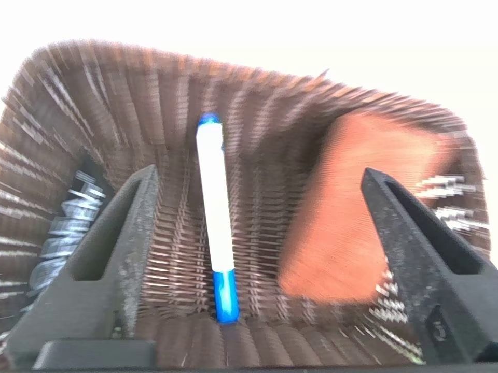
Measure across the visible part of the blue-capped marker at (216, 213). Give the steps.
True span ≈ 16.1 cm
Edges: (207, 113), (226, 323)
Span in the image = sqrt((226 - 207)^2 + (323 - 113)^2) = 211 px
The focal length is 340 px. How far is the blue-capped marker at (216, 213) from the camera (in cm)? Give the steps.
Distance from the camera = focal length * true span / span in the image = 340 * 16.1 / 211 = 25.9 cm
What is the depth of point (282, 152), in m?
0.29
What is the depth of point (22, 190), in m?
0.20
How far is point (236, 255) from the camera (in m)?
0.28
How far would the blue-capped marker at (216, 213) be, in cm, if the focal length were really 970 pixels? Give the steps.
Distance from the camera = focal length * true span / span in the image = 970 * 16.1 / 211 = 74.0 cm
